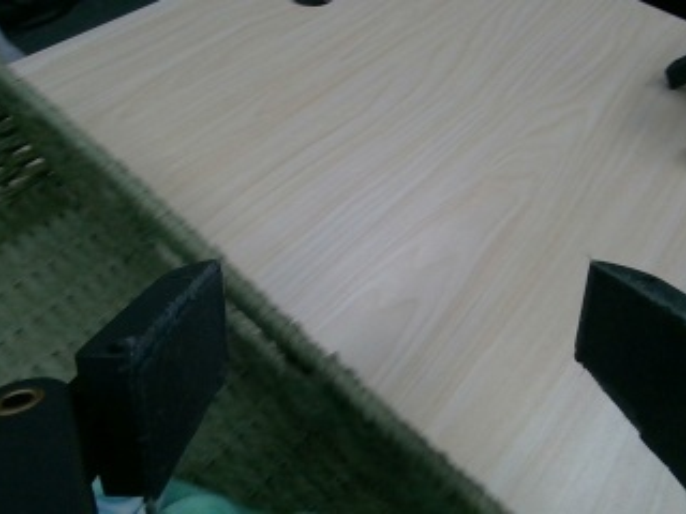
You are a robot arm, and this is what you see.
Comparing how far pixel (612, 80) and pixel (129, 281) are from the camera, the farther is pixel (612, 80).
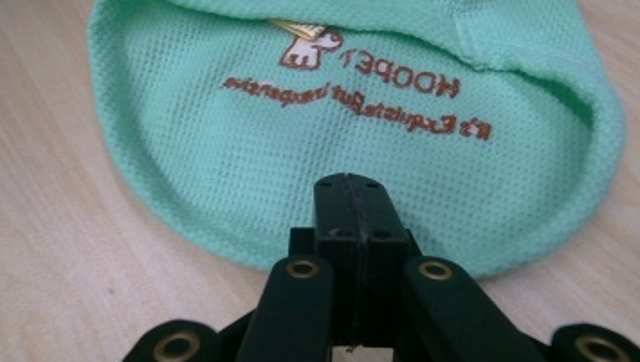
Comparing how far pixel (300, 87) and pixel (65, 6) are from the camera, the farther is pixel (65, 6).
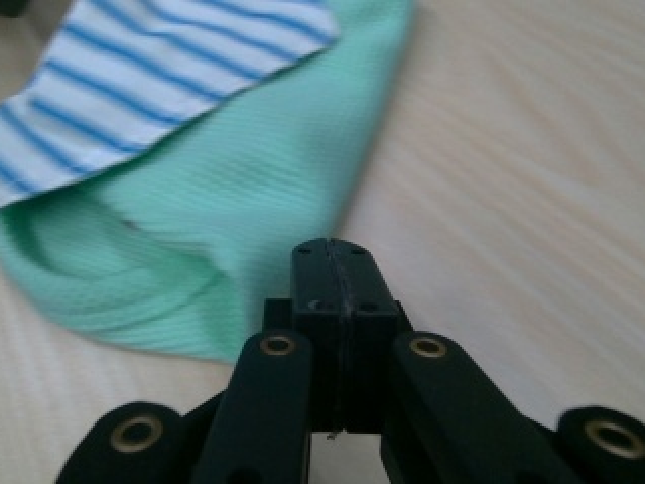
Comparing how far pixel (551, 228) and pixel (7, 426) are from the camera, the farther is pixel (551, 228).
